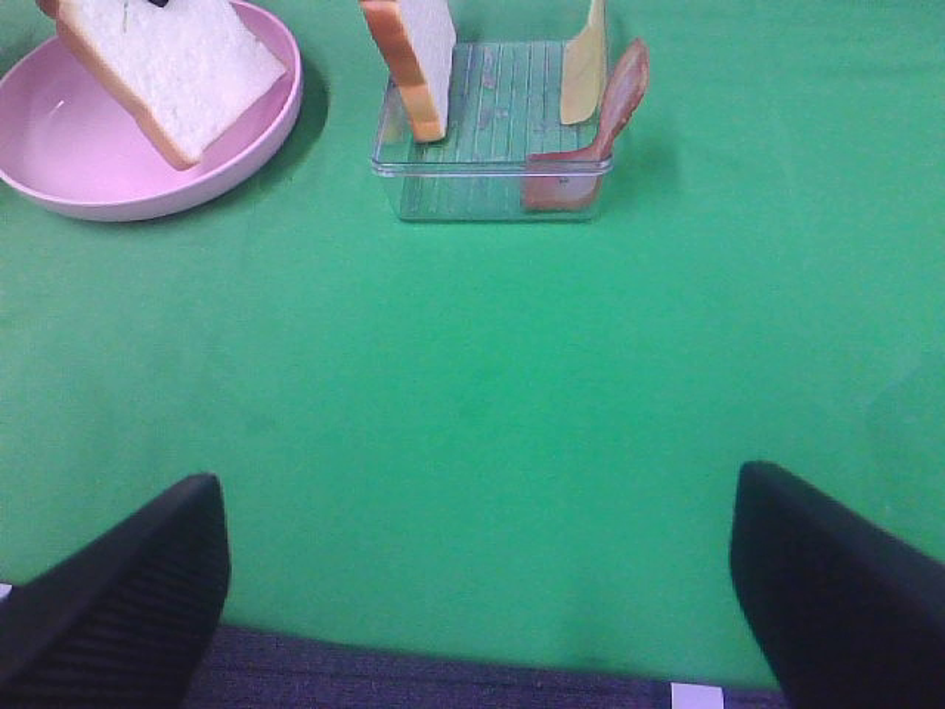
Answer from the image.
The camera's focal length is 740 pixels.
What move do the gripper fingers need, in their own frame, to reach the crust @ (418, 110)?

left: 2.5 cm, up: 3.6 cm, forward: 36.8 cm

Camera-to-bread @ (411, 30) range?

41.8 cm

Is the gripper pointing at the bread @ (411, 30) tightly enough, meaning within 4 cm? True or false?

false

